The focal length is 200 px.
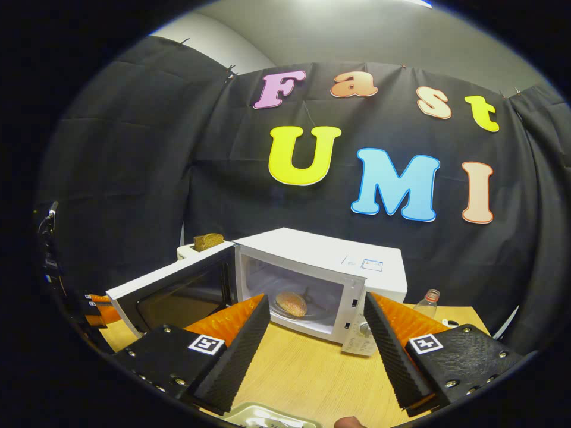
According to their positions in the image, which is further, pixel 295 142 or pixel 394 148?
pixel 295 142

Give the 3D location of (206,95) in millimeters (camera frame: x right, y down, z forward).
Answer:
(-595, -922, 1009)

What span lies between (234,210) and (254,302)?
872mm

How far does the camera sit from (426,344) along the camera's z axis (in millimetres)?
49

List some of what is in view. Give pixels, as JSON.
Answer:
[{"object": "microwave", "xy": [317, 279]}]

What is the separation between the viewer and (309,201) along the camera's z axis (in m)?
0.837

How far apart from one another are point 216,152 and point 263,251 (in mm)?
865

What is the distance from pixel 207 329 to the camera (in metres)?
0.089

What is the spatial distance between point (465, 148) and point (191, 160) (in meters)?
1.490

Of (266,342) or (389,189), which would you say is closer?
(266,342)

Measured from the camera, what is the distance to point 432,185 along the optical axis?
60.7 cm

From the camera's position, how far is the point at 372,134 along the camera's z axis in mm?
724

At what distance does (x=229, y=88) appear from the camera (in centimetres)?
108.0

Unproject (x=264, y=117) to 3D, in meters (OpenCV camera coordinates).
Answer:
(-0.136, -0.606, 0.939)

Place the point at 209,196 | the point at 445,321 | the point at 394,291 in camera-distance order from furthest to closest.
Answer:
the point at 209,196 > the point at 445,321 > the point at 394,291

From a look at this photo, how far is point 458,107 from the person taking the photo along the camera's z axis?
1.670 feet

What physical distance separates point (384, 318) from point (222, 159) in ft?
3.617

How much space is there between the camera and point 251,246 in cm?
46.1
